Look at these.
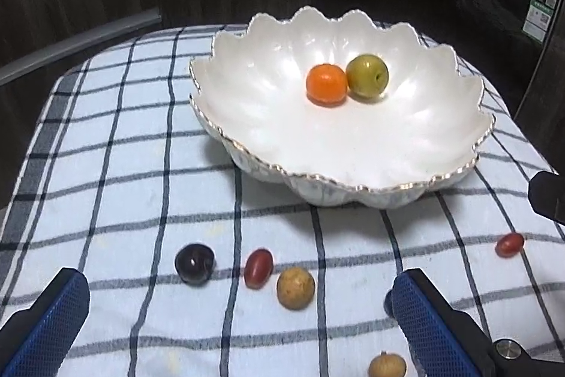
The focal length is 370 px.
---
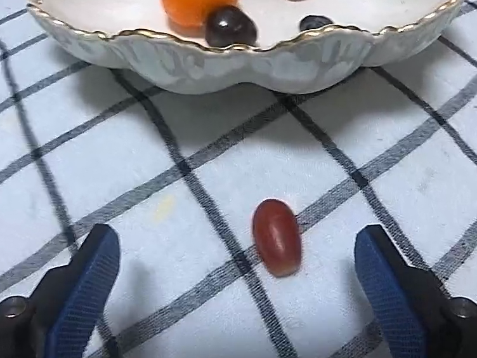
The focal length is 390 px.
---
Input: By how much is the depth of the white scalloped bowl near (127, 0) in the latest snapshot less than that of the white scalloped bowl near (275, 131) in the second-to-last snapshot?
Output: 10.2 centimetres.
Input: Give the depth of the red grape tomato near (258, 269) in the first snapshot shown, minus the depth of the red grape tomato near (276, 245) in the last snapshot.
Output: 10.9 centimetres.
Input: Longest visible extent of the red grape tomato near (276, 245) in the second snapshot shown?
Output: ~3.0 centimetres.
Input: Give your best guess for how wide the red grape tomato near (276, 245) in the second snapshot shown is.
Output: ~1.7 centimetres.
